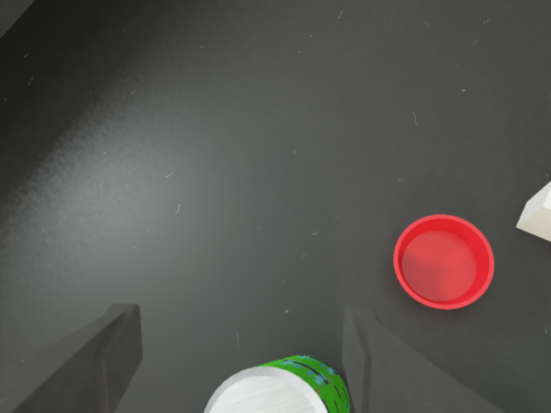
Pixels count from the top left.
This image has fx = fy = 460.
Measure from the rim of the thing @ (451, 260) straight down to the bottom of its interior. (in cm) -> 2.3 cm.
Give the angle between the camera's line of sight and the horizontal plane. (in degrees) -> 70°.
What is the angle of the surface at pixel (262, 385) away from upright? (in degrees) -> 90°.
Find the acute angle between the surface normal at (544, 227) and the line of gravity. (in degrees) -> 90°.
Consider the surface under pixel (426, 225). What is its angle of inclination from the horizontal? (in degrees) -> 81°.
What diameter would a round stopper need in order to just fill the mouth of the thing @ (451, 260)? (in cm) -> 5.9 cm.
